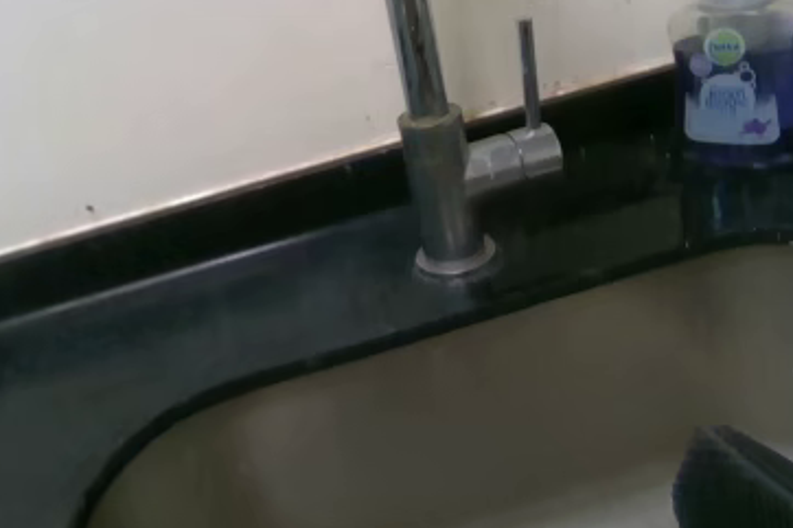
**Question:** How far is the faucet from the end effector fingertips? Reply in plain English.
**Answer:** About 33.5 cm straight-line.

